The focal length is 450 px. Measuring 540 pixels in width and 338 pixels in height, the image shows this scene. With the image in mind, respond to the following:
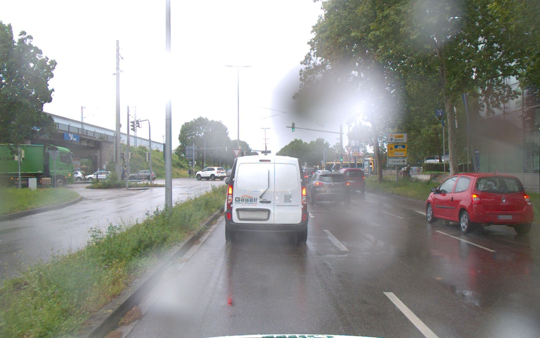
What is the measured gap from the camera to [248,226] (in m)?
8.82

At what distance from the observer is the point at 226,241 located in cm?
876

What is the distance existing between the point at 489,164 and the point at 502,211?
39.8m

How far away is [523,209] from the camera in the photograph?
35.6 ft

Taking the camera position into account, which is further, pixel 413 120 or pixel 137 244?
pixel 413 120

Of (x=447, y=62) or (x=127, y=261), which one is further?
(x=447, y=62)

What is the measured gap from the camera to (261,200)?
8841 millimetres

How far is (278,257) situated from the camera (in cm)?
850

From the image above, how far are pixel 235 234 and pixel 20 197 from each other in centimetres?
1872

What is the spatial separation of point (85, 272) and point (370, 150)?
98.7ft

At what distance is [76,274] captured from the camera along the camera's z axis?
17.8 ft

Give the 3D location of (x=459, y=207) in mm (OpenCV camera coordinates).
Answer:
(4810, 1018, 11795)

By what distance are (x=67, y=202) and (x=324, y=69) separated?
23.2m

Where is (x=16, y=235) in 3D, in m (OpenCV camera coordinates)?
(-6.80, 1.75, 11.98)

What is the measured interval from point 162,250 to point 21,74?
727 inches

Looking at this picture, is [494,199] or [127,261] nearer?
[127,261]

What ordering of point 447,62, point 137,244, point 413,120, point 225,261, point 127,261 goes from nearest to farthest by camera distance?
point 127,261 → point 137,244 → point 225,261 → point 447,62 → point 413,120

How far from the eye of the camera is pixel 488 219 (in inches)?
424

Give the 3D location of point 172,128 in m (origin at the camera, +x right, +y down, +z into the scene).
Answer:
(-2.52, -0.89, 11.20)

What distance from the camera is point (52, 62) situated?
2343cm

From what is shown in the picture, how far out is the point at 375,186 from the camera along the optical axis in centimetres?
3389

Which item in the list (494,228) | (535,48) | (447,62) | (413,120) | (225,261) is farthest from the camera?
(413,120)

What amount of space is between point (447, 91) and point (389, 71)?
5777 millimetres
